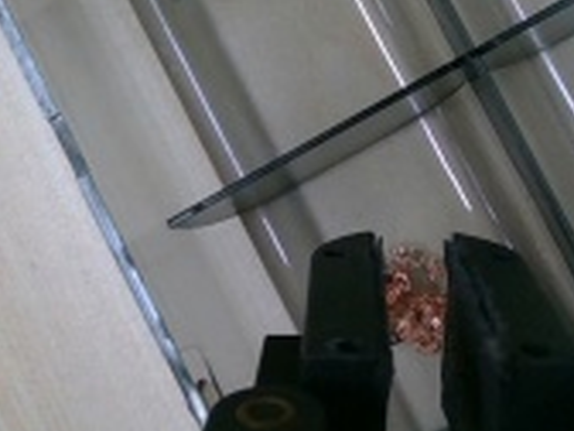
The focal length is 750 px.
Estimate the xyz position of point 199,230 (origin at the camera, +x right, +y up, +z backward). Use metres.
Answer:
(-0.018, -0.003, -0.158)

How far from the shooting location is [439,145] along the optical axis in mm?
145

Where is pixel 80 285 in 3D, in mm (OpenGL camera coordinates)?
(-45, -15, -165)

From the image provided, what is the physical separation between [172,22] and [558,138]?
82 millimetres

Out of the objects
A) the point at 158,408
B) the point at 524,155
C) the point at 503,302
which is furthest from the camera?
the point at 158,408

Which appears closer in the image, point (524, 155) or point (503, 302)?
point (503, 302)

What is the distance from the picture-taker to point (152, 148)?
160 millimetres

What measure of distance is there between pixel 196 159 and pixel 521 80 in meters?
0.07

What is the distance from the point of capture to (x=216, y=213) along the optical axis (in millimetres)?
148

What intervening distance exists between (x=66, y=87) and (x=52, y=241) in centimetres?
3.4

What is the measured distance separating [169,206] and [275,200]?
0.02 m

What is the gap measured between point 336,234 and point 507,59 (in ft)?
0.15

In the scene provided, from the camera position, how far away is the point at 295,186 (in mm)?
152

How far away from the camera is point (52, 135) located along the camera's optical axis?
166 millimetres

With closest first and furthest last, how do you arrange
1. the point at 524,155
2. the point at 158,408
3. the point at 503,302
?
1. the point at 503,302
2. the point at 524,155
3. the point at 158,408

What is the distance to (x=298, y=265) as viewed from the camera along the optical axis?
0.499ft

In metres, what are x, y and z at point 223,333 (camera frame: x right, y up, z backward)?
(-0.013, -0.025, -0.157)

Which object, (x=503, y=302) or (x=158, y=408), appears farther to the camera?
(x=158, y=408)

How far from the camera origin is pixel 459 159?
14.4cm

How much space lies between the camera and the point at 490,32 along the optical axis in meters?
0.14

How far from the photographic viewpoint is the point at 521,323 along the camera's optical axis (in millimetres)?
77

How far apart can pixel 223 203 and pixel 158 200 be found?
0.02m
